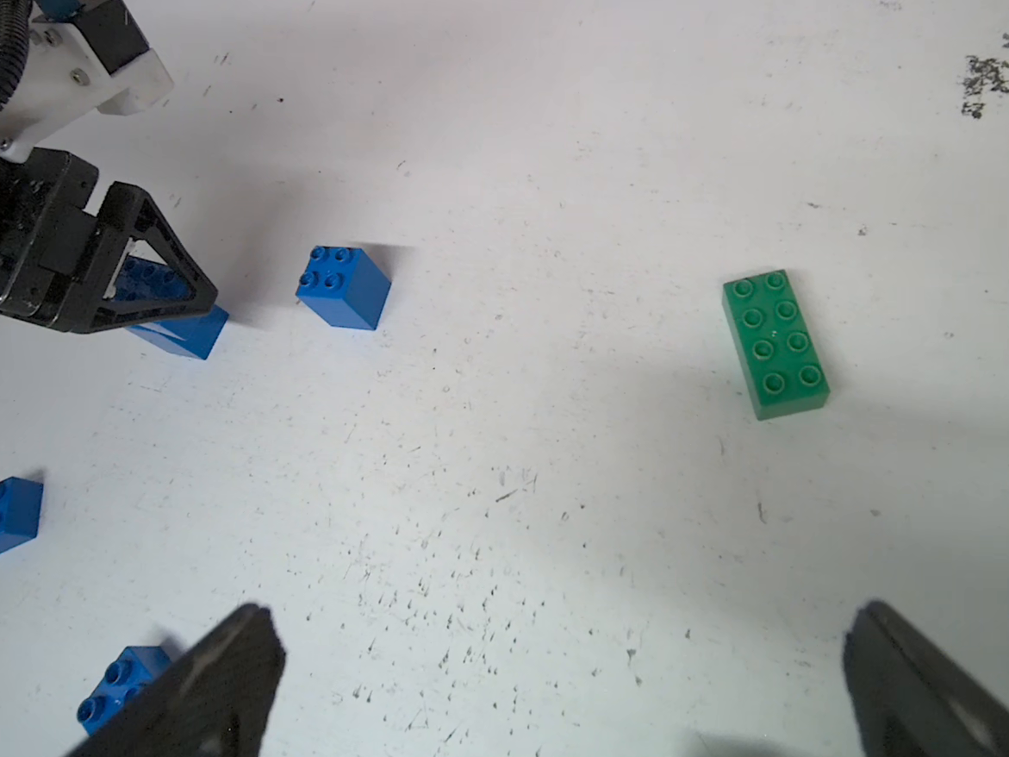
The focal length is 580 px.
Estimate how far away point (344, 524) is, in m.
0.301
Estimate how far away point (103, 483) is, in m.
0.345
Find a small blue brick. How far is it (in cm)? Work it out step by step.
Position in the image: (345, 288)
Endpoints: (304, 272), (385, 301)
Span in the image = √((385 − 304)² + (301 − 272)²) = 86 px
True span ≈ 4.8 cm
Depth = focal length × true span ÷ span in the image = 580 × 4.8 ÷ 86 = 32.4 cm
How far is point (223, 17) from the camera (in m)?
0.555
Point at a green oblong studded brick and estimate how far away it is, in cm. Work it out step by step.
Position in the image: (787, 384)
Endpoints: (757, 276), (794, 412)
Span in the image = √((794 − 757)² + (412 − 276)²) = 141 px
True span ≈ 6.5 cm
Depth = focal length × true span ÷ span in the image = 580 × 6.5 ÷ 141 = 26.7 cm
